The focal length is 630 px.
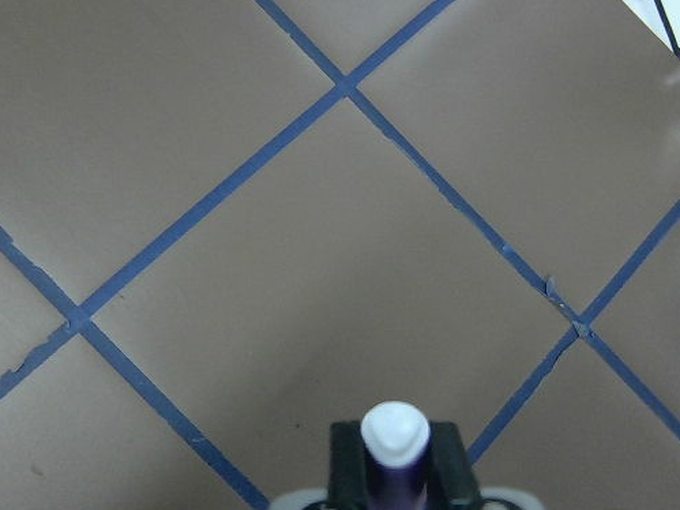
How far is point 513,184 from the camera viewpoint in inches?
18.52

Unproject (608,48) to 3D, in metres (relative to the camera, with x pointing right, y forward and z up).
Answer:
(0.219, 0.510, 0.169)

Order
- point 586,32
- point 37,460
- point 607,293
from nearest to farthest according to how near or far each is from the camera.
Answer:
point 37,460 < point 607,293 < point 586,32

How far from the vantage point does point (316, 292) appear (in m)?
0.43

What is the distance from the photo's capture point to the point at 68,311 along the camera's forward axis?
39.2 cm

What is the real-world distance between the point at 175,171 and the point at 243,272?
0.08m

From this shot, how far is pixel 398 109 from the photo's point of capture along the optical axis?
46.2 centimetres

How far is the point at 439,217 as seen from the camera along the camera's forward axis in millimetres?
453

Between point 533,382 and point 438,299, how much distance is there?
89 millimetres

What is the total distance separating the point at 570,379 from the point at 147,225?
311 mm

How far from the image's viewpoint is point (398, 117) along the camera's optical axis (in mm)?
461

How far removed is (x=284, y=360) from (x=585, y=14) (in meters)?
0.37

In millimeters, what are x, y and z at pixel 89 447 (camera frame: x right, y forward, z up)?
(-149, 381, -115)

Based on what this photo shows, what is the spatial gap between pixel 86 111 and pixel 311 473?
0.908 feet

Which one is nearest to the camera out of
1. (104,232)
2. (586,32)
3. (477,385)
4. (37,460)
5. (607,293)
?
(37,460)

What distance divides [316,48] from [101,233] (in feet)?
0.66

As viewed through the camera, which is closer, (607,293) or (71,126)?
(71,126)

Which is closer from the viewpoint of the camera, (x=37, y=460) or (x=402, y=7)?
(x=37, y=460)

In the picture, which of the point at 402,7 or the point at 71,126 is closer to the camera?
the point at 71,126

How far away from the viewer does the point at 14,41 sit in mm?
413

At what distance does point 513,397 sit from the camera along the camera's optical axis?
0.44 m

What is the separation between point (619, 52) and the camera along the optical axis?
511 millimetres

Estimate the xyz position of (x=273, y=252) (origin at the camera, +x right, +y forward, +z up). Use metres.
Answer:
(-0.045, 0.424, 0.001)
